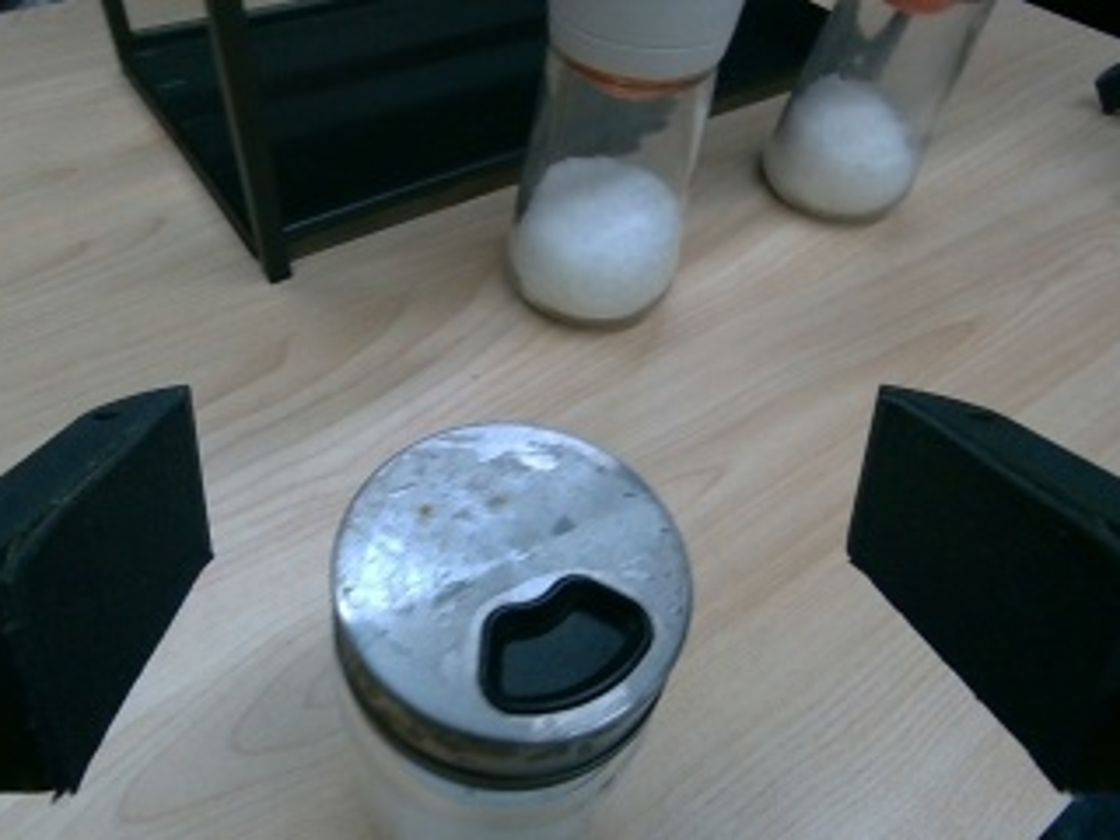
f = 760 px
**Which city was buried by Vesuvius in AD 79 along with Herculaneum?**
Pompeii

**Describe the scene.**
A jar with a worn metal lid stands between two black gripper fingers on a light wood-grain surface. Behind it are two clear glass containers holding a white granular substance. A black rack stands toward the back.

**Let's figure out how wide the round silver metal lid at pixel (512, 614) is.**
49 mm

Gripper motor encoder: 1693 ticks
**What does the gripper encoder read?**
The gripper motor encoder reads 1693 ticks.

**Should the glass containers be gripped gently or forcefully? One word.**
Gently

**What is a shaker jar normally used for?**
It is used to store and sprinkle seasonings such as salt or spices.

